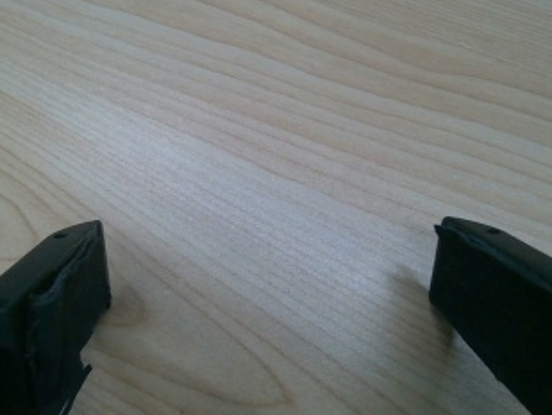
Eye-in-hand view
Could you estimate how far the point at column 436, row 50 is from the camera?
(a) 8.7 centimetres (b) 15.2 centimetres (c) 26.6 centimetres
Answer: (b) 15.2 centimetres
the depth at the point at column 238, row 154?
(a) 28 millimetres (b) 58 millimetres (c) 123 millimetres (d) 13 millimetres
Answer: (c) 123 millimetres
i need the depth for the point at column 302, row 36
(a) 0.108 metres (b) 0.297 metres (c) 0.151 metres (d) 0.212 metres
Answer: (c) 0.151 metres
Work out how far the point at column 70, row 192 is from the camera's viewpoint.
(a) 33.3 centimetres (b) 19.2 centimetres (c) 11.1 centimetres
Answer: (c) 11.1 centimetres
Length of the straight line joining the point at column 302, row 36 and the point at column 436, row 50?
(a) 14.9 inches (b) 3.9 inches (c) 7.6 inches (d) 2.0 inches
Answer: (d) 2.0 inches
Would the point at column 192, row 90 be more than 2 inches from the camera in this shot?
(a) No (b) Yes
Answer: (b) Yes
